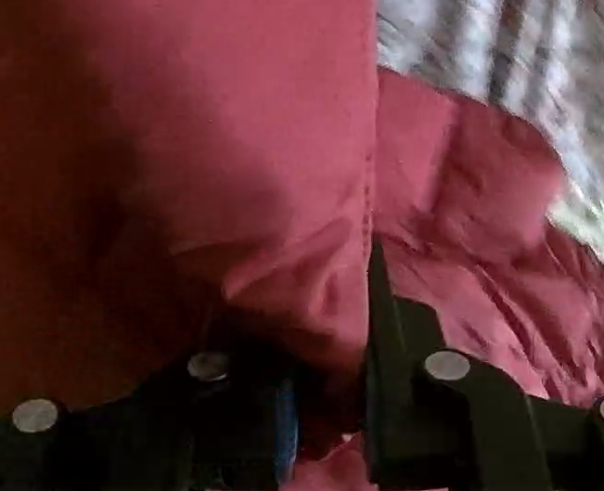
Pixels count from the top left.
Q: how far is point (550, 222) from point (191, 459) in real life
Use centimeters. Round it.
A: approx 50 cm
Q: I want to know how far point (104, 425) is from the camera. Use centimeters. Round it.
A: I'd estimate 8 cm.
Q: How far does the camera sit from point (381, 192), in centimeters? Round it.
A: Roughly 36 cm.
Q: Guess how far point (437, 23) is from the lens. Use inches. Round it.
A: About 15 in.
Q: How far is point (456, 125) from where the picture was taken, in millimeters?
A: 395 mm or so.
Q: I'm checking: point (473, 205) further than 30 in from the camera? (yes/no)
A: no
